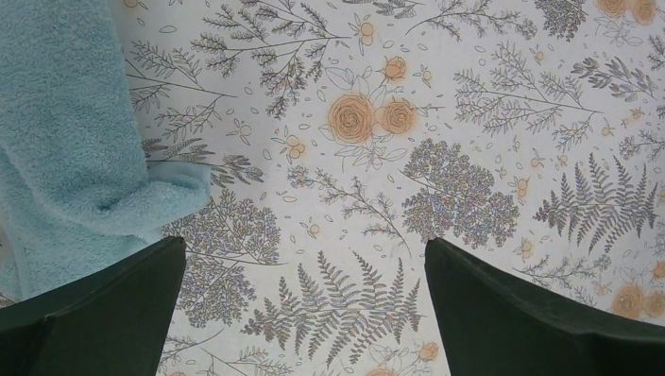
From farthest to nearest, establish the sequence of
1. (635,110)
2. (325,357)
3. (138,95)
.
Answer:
(635,110) → (325,357) → (138,95)

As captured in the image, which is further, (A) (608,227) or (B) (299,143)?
(A) (608,227)

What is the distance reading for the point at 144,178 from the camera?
24.5cm

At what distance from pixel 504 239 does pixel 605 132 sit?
0.496 feet

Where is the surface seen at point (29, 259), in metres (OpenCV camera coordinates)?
(-0.180, 0.042, 0.230)

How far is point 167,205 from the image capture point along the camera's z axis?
24.9cm

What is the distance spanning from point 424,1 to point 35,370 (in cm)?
35.2

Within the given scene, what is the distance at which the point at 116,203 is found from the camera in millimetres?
224

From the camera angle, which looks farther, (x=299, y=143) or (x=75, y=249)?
(x=299, y=143)

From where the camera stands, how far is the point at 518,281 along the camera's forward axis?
103mm

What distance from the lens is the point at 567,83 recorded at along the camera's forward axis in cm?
39.1

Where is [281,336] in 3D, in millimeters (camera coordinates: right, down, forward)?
(-41, 121, 327)

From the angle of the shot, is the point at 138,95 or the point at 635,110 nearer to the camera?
the point at 138,95

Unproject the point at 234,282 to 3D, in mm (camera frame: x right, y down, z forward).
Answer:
(-76, 73, 310)

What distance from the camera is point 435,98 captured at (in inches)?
13.78

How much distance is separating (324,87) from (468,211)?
17.0 centimetres

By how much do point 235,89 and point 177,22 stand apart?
0.198 feet

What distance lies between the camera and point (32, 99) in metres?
0.197

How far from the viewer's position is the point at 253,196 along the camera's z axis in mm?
309

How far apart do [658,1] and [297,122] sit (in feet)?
1.267

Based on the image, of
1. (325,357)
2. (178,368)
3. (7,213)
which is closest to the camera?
(7,213)

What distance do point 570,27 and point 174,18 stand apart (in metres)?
0.349

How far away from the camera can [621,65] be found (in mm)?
409
